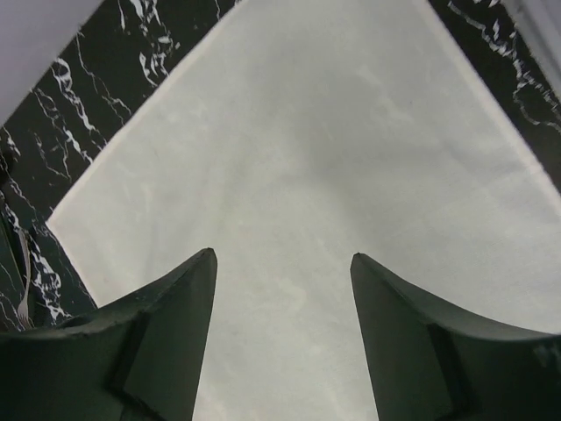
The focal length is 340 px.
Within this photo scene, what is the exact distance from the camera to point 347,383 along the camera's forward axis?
13.26 inches

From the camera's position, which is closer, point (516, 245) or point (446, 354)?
point (446, 354)

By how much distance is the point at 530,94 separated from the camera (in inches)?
9.36

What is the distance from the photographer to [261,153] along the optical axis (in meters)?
0.319

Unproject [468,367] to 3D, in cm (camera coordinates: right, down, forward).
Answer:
(2.9, 2.5, 5.4)

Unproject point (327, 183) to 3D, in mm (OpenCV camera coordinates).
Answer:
(38, -27, 303)

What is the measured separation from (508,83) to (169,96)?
293 millimetres

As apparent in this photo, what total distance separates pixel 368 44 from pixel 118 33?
0.834ft

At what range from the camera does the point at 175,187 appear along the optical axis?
0.362 metres

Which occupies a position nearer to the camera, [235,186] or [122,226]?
[235,186]

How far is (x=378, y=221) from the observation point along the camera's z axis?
0.294 meters

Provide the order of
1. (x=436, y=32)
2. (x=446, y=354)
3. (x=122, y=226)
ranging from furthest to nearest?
1. (x=122, y=226)
2. (x=436, y=32)
3. (x=446, y=354)

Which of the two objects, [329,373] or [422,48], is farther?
[329,373]

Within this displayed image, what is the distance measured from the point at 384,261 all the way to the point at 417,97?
0.137 metres

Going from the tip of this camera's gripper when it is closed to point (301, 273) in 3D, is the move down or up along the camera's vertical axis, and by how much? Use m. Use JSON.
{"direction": "down", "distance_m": 0.037}

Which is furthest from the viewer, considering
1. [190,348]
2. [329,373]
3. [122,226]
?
[122,226]

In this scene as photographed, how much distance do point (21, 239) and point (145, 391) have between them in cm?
51.9

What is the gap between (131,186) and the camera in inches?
15.08

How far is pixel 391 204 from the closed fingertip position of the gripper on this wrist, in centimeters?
16.8

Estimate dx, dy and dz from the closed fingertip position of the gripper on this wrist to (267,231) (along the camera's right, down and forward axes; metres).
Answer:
(-0.014, -0.002, 0.185)

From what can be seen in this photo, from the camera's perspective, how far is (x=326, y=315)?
330 mm

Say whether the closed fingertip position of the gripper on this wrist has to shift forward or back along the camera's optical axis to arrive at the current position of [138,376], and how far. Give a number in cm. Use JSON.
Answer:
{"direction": "back", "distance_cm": 7.6}

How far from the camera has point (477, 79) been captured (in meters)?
0.247

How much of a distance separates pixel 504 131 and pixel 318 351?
25.2 centimetres

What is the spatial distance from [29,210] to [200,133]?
294 millimetres

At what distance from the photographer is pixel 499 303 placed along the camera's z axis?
0.273m

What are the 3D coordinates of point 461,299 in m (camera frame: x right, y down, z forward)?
(0.147, 0.071, 0.282)
